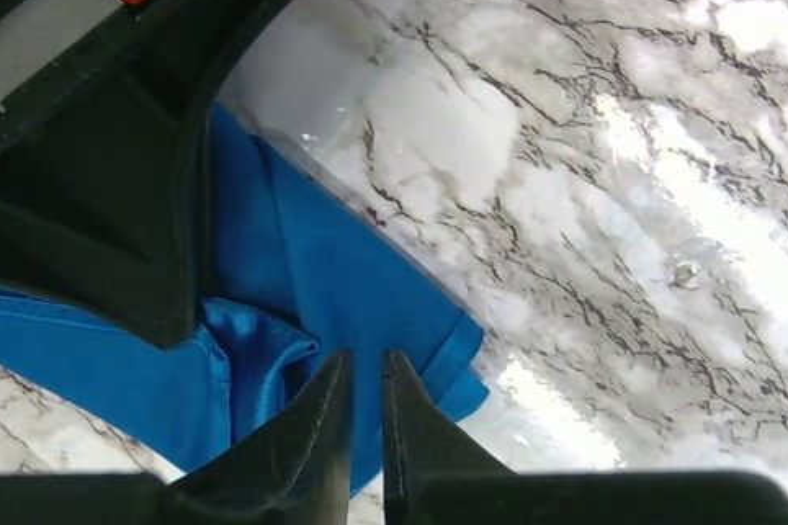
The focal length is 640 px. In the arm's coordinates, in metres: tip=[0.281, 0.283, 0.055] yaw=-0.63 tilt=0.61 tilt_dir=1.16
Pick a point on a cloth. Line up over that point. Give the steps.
Cloth: pixel (314, 287)
Going straight down, the gripper lands at: (387, 321)
Error right in the image ≈ -0.020 m
Error up in the image ≈ 0.009 m
Image right, in the arm's axes = (cos(yaw), sin(yaw)) = (cos(-0.63), sin(-0.63)) = (0.808, -0.589)
Image up, in the arm's axes = (-sin(yaw), cos(yaw)) = (0.589, 0.808)
Move = error right × image right + error up × image up = -0.020 × (0.808, -0.589) + 0.009 × (0.589, 0.808) = (-0.011, 0.019) m
New position = tip + move = (0.281, 0.283) + (-0.011, 0.019) = (0.270, 0.302) m
Length of the move = √((-0.011)² + 0.019²) = 0.022 m
Lined up already (within 0.02 m)? 0.022 ≥ 0.02, so no
